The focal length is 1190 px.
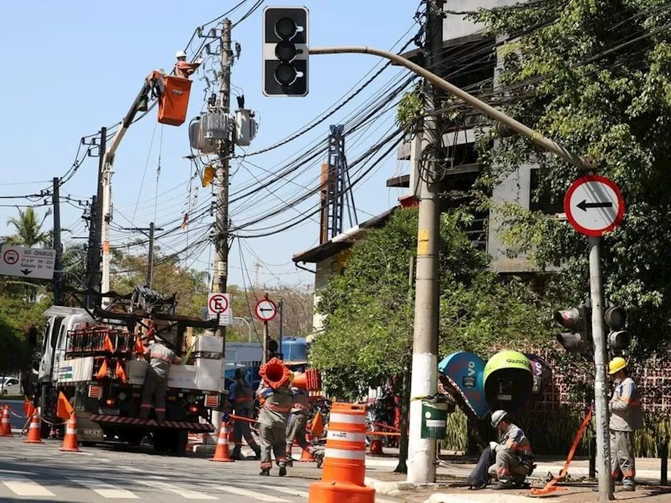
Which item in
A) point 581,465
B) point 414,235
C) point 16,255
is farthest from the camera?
point 16,255

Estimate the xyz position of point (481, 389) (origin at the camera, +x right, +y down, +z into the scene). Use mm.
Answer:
(2517, 2384, 20453)

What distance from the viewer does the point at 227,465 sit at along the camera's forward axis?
22.5 metres

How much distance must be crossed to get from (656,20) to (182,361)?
13538 mm

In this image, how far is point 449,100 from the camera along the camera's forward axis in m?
17.7

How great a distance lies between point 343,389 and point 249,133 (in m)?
8.37

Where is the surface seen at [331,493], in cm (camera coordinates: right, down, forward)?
(-4, 253, 1240)

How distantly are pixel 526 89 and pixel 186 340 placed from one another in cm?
1202

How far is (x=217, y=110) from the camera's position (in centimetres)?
3148

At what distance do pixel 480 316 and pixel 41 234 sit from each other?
2129 inches

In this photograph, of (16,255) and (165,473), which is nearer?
(165,473)

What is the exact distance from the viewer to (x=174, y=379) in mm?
25218

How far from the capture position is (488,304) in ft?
79.8

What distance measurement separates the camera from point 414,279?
2381 cm

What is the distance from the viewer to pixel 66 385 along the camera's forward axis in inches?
1064

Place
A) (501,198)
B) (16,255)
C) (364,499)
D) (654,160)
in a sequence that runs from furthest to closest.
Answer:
(16,255), (501,198), (654,160), (364,499)

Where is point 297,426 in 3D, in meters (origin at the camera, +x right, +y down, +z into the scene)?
(-0.64, 2.93, 19.84)

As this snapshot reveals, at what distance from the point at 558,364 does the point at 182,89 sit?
1228 centimetres

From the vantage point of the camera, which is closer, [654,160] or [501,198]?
[654,160]

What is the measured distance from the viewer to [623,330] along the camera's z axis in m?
14.9

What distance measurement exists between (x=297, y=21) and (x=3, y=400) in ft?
208

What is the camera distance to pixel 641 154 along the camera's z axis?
51.2ft

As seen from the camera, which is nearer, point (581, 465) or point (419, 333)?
point (419, 333)
